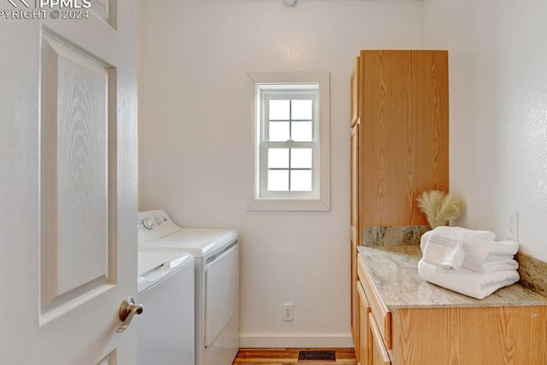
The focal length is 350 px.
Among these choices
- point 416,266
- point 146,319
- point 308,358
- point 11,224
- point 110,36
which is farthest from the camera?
point 308,358

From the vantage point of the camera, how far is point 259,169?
2684 mm

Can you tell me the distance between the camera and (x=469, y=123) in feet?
5.76

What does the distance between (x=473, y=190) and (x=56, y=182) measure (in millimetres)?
1764

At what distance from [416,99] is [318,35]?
3.09 ft

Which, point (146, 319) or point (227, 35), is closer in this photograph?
point (146, 319)

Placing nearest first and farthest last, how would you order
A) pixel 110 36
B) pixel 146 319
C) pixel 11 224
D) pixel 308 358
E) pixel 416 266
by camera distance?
pixel 11 224 → pixel 110 36 → pixel 146 319 → pixel 416 266 → pixel 308 358

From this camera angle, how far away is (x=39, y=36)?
626 mm

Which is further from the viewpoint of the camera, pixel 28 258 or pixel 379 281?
pixel 379 281

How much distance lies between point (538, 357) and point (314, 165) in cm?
179

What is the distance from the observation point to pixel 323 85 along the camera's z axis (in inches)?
100

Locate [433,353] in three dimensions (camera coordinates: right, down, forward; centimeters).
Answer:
(50, 54, 111)

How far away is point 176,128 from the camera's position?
261 cm

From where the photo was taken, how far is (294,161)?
8.95 ft

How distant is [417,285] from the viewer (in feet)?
4.34

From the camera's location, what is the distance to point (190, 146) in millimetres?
2610

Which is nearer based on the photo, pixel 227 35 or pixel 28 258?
pixel 28 258

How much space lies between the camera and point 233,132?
2597mm

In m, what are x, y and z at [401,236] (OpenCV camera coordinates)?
(0.75, 0.32, 2.06)

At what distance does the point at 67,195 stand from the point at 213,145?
1.93 m

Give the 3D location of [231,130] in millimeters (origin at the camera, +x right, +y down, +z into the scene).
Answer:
(-316, -383, 2599)

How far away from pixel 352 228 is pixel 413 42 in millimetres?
1412

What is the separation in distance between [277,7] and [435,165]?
159 cm
